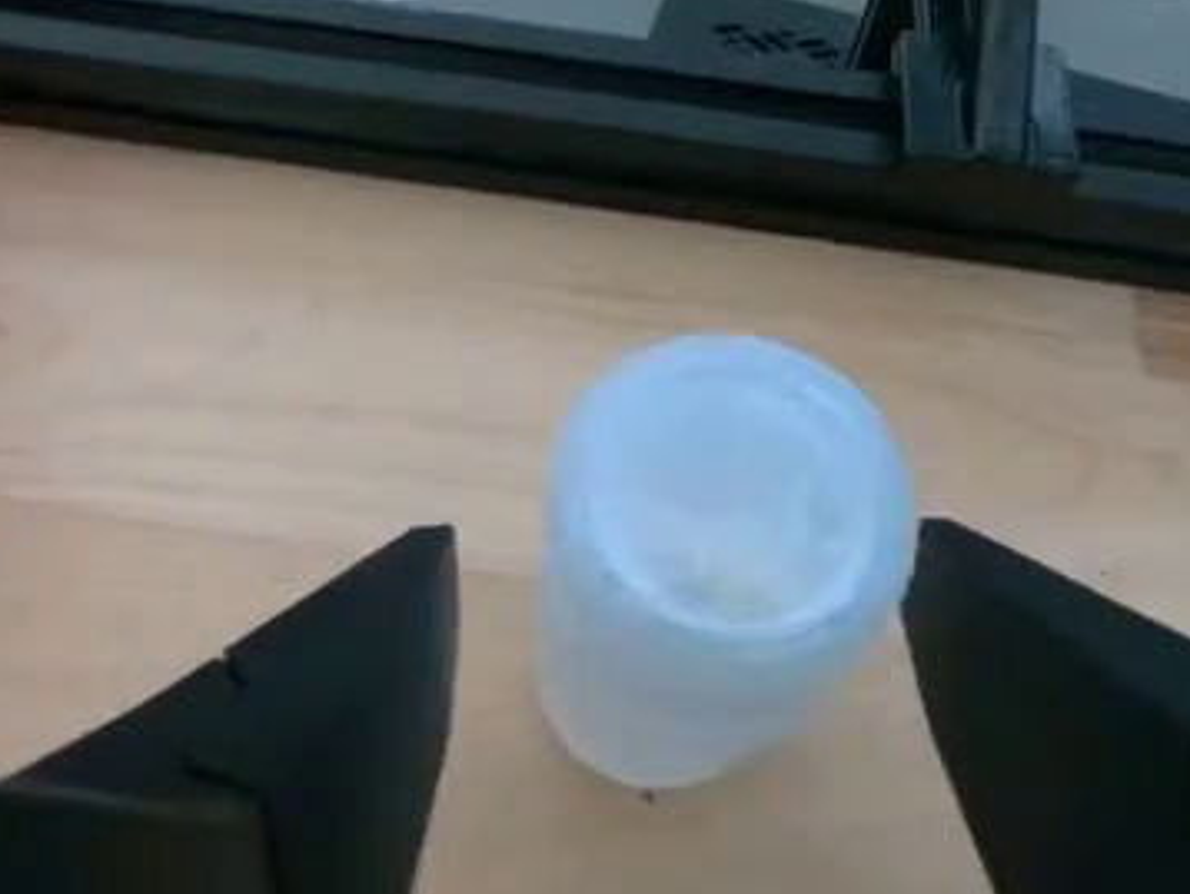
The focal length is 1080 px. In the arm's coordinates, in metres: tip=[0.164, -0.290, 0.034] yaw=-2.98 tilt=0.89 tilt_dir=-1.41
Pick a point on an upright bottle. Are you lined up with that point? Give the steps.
Upright bottle: pixel (713, 553)
Spot straight below the gripper: (684, 575)
Offset right in the picture ≈ 0.001 m
Offset up in the picture ≈ -0.005 m (measured parallel to the ground, though from here the point appears above the landing spot)
Picture right, in the arm's axes = (cos(yaw), sin(yaw)) = (cos(-2.98), sin(-2.98)) = (-0.987, -0.161)
Picture up, in the arm's axes = (-sin(yaw), cos(yaw)) = (0.161, -0.987)
Move = offset right × picture right + offset up × picture up = 0.001 × (-0.987, -0.161) + (-0.005) × (0.161, -0.987) = (-0.002, 0.005) m
Goal = tip + move = (0.164, -0.290) + (-0.002, 0.005) = (0.162, -0.285) m
Distance to move = √((-0.002)² + 0.005²) = 0.005 m
Lined up (within 0.02 m)? 0.005 < 0.02, so yes
